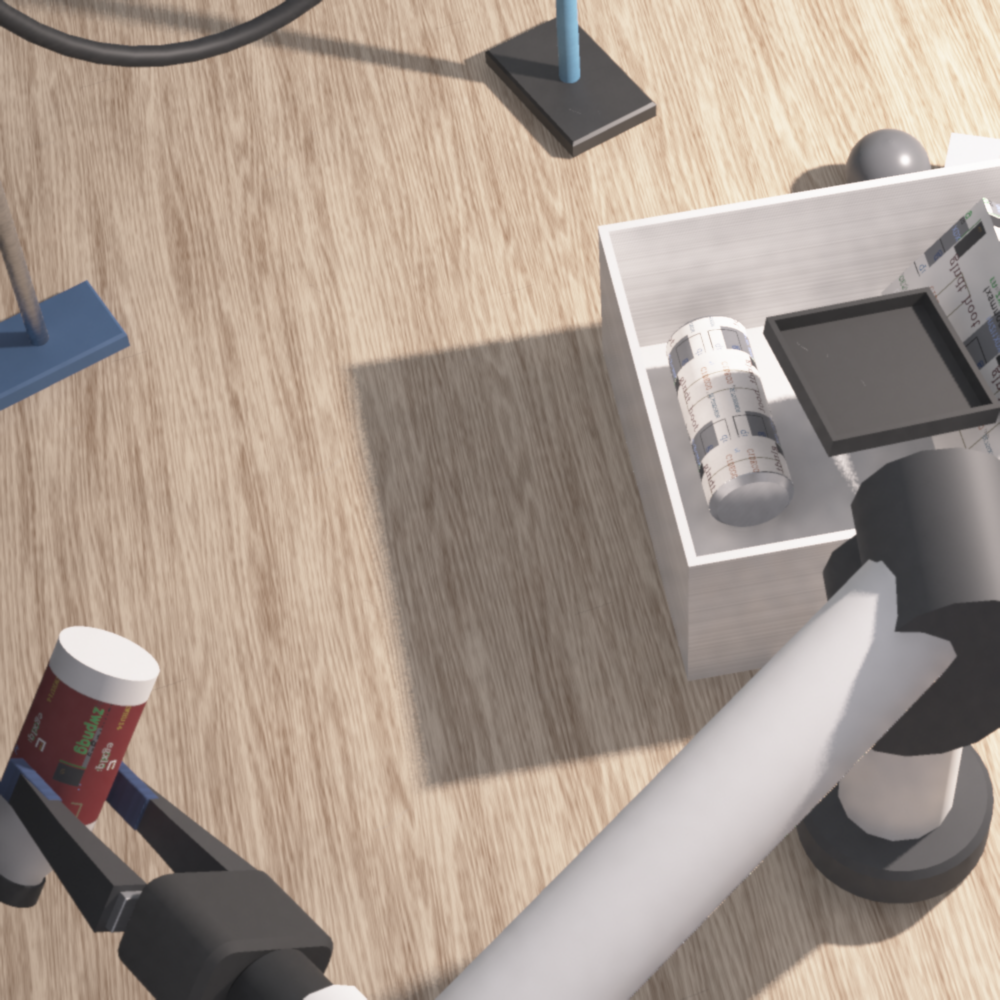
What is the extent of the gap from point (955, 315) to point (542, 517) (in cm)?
28.3

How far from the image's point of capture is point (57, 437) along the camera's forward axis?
164.8cm

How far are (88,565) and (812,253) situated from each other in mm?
496

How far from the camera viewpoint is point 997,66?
179.7 cm

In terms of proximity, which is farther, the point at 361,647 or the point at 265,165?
the point at 265,165

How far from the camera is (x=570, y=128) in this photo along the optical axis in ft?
5.787

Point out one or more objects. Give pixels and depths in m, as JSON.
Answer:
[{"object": "tray", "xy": [880, 371], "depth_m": 1.525}, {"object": "bottle", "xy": [74, 741], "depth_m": 1.309}]

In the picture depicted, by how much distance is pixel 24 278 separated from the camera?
162.2cm

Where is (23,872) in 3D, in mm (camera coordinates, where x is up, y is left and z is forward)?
(-197, 252, 1344)

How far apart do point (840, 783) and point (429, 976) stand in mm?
251

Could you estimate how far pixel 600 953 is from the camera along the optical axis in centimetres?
115.6

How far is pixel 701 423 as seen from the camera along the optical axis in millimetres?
1566

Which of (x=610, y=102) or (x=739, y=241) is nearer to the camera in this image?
(x=739, y=241)

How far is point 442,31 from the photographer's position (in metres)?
1.849

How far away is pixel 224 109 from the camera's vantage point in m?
1.815

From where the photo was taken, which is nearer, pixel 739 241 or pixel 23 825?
pixel 23 825

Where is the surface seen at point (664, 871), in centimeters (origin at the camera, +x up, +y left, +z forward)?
(-17.0, -7.5, 116.7)

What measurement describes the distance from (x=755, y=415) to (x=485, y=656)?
0.222 metres
